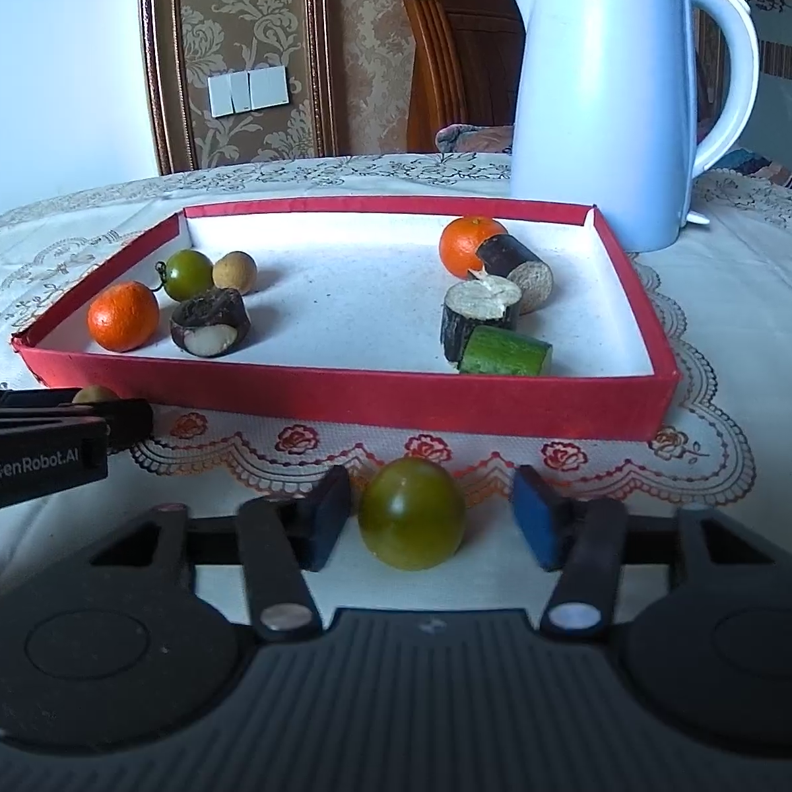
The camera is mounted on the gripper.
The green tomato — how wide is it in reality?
29 millimetres

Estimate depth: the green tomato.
120 millimetres

